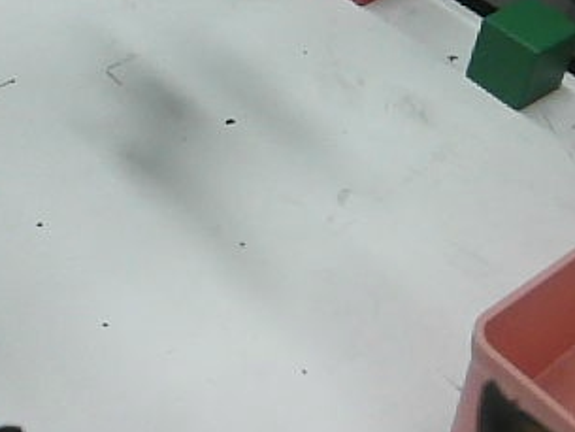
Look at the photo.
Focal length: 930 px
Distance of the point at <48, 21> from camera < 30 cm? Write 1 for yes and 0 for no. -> 0
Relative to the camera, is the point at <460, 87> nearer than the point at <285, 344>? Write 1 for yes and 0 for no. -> 0
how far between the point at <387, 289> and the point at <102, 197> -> 17.5 cm.
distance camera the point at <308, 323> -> 50.2 cm.
